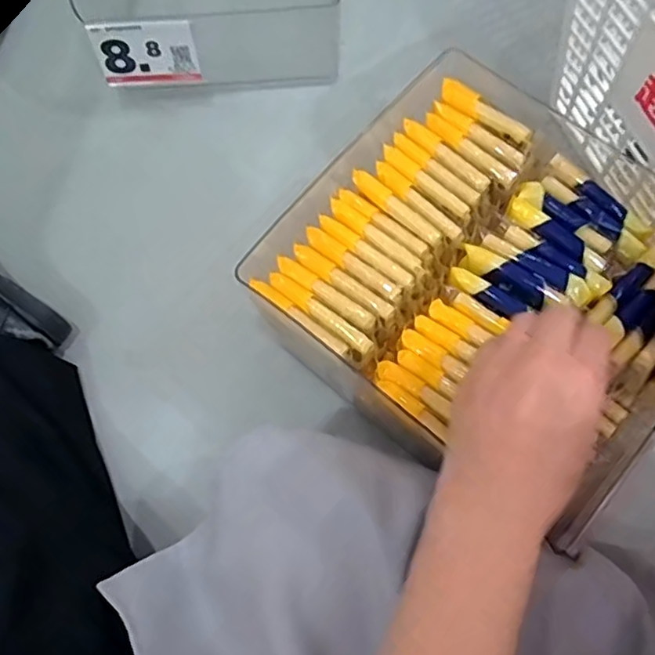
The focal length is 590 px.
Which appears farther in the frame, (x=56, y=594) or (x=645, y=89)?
(x=645, y=89)

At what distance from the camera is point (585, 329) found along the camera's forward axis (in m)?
0.34

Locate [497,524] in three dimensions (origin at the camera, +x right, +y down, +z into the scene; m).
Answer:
(0.079, 0.091, 0.276)

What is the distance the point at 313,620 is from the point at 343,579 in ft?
0.09

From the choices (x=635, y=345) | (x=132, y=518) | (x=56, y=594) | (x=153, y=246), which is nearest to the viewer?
(x=56, y=594)

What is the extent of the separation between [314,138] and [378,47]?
0.532 feet

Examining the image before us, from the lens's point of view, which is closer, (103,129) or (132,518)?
(132,518)

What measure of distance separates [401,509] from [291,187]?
0.37 meters

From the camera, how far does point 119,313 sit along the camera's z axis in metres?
0.59

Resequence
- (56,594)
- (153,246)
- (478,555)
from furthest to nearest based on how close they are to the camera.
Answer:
(153,246), (56,594), (478,555)

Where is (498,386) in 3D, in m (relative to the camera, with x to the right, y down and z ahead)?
(0.089, 0.031, 0.308)

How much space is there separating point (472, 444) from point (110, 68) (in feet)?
1.74

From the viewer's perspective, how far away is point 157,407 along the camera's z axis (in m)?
0.56

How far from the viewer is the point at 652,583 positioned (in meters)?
0.39

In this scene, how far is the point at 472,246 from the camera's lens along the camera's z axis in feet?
1.47

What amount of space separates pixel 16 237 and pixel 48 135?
0.13m

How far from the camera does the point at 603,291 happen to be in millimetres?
429

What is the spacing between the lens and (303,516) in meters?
0.37

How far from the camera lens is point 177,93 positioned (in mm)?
666

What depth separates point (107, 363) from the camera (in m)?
0.57

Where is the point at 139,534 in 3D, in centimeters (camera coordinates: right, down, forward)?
(-16.7, 18.4, 52.8)

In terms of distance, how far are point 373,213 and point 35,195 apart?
0.40 meters

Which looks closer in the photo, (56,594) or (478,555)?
(478,555)
